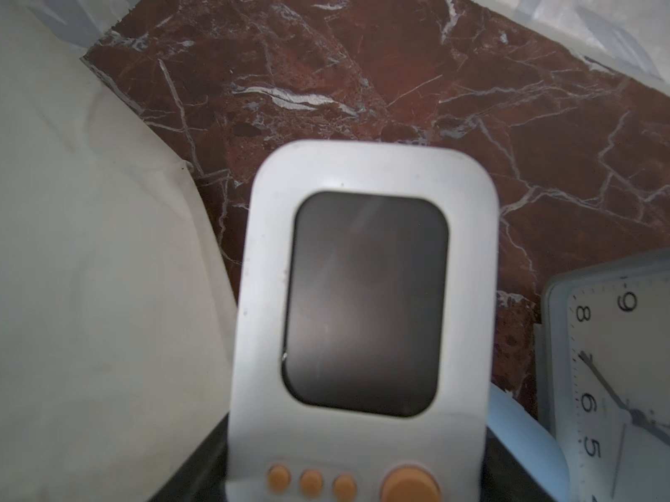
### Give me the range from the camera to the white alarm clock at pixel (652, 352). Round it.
0.13 m

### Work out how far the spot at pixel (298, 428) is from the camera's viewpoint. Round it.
0.07 m

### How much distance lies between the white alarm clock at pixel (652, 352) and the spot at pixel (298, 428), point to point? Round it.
0.17 m

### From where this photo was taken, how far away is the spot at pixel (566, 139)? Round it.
0.23 m

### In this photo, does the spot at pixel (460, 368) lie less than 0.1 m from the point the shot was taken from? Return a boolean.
true

